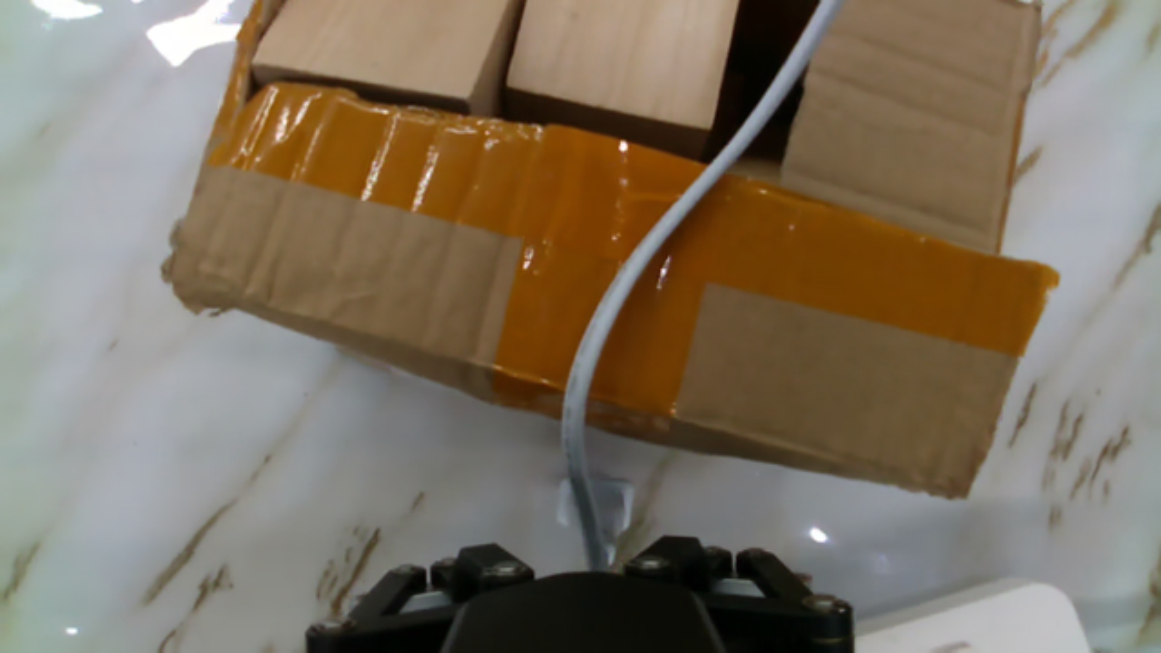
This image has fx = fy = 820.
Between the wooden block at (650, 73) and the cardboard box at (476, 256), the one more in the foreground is the cardboard box.
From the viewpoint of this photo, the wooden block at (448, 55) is 218mm away.
